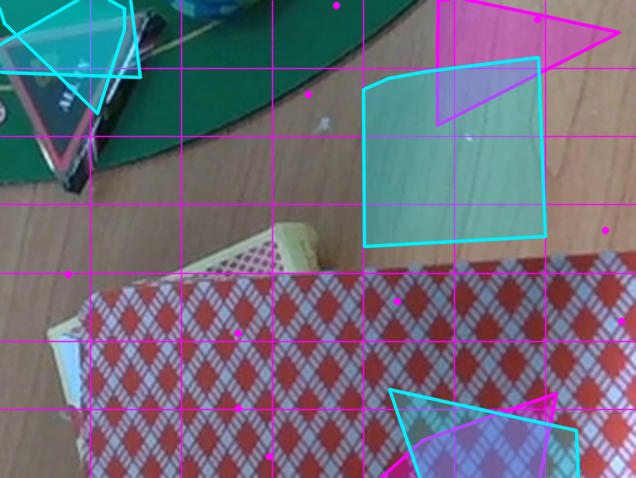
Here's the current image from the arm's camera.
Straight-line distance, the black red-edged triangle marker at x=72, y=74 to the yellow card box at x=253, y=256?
About 103 millimetres.
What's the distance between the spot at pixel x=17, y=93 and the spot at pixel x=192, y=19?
About 68 millimetres.
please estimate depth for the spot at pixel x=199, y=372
About 84 millimetres.
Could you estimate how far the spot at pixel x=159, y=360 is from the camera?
About 86 millimetres.
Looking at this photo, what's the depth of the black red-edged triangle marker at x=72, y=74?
About 338 millimetres.
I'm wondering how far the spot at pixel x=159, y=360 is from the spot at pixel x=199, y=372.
About 4 millimetres.
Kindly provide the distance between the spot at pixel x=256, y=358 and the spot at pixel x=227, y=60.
About 255 millimetres.
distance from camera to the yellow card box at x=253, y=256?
About 287 millimetres.
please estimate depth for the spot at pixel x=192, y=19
About 334 millimetres.
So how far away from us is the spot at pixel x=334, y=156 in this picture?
About 305 millimetres.
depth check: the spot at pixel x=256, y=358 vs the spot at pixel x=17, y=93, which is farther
The spot at pixel x=17, y=93.
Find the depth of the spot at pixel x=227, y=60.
About 326 millimetres.
